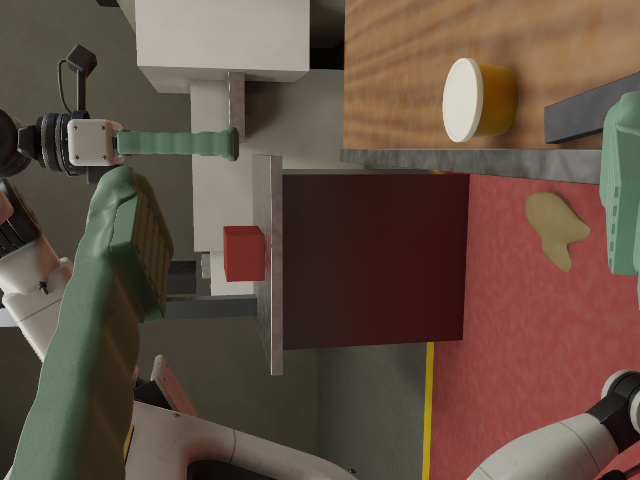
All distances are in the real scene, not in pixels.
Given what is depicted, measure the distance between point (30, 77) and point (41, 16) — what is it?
0.58 meters

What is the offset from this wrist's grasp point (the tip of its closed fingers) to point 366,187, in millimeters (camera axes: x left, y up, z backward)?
(-195, 219, -2549)

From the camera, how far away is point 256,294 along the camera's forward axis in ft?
11.00

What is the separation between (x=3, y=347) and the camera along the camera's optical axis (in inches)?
238.93

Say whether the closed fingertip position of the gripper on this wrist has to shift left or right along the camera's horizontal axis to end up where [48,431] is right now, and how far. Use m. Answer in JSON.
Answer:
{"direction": "left", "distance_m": 0.059}

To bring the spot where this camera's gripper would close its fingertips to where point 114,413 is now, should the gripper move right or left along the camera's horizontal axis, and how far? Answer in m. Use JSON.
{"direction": "left", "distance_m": 0.054}

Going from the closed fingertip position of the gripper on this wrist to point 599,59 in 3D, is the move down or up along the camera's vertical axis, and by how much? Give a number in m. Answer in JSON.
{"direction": "up", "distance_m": 0.159}

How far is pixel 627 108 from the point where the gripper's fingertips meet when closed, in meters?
0.07

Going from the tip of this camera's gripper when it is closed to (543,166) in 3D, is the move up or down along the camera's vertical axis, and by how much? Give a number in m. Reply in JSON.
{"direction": "up", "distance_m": 0.065}

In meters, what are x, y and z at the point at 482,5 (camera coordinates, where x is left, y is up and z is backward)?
(-0.223, 0.322, -0.829)

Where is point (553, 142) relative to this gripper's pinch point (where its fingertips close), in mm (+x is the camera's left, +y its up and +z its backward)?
(-235, 87, -470)

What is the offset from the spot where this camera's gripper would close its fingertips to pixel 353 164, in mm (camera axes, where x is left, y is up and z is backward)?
(-243, 562, -4464)

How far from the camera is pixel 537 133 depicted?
0.70 metres

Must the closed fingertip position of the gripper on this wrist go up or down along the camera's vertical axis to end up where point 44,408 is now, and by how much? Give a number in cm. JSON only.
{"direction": "down", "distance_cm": 4.6}

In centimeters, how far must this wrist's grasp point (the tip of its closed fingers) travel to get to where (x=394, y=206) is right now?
261.1

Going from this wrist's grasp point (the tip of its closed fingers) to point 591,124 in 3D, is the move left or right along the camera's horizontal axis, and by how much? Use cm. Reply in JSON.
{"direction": "right", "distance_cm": 24.4}

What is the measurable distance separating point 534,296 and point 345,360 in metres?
3.33

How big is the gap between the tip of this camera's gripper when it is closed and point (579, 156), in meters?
0.50

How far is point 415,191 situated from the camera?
9.092ft

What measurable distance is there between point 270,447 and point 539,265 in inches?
62.64
